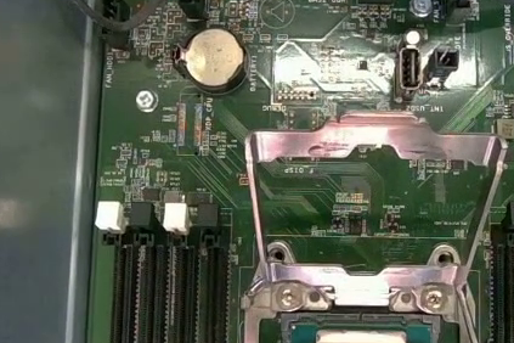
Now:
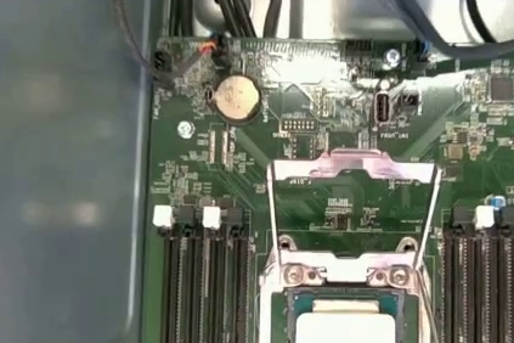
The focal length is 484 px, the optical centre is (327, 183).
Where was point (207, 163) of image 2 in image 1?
[174, 146]
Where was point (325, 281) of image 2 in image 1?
[332, 305]
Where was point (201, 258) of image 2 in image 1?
[165, 273]
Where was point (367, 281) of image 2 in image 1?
[390, 305]
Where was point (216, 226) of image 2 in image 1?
[183, 230]
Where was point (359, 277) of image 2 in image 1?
[378, 300]
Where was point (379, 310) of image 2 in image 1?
out of view
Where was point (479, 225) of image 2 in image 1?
out of view
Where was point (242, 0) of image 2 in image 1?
out of view
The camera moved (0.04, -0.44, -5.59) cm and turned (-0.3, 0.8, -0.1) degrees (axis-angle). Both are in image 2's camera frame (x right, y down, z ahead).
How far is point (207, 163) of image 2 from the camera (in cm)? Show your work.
Same point in image 1: (174, 146)
Lens distortion: small
Without the rotation = (174, 146) rotated by (0.3, -0.8, 0.1) degrees = (167, 143)
Disparity in x = 167 - 207 = -40 px
Pixels from centre = 167 - 327 = -160 px
Depth = (focal length * move right - pixels from centre * move ahead) / disparity = (484 * 0.04 - (-160) * (-5.59)) / (-40) = (19.36 - 894.4) / (-40) = -875.04 / (-40) = 21.9 cm
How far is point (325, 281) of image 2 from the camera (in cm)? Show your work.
Same point in image 1: (332, 305)
Lens distortion: small
Without the rotation = (332, 305) rotated by (0.3, -0.8, 0.1) degrees = (325, 302)
Disparity in y = 302 - 281 = 21 px
Pixels from centre = 302 - 183 = 119 px
Depth = (focal length * move down - pixels from centre * move ahead) / disparity = (484 * (-0.44) - 119 * (-5.59)) / 21 = (-212.96 - (-665.21)) / 21 = 452.25 / 21 = 21.5 cm
